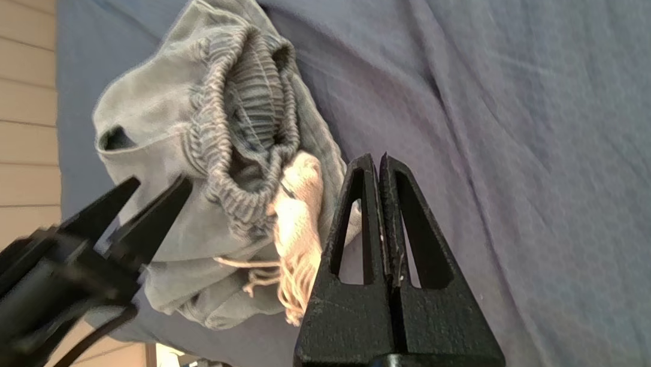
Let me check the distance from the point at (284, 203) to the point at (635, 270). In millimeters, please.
Around 246 mm.

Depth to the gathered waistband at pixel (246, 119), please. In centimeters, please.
I'd say 33.0 cm.

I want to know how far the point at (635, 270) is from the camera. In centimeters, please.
Estimated at 23.7 cm.

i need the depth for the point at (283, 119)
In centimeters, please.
34.6 cm.

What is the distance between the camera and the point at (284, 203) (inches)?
12.2 in, roughly.

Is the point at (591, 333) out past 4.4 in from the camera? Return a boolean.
true

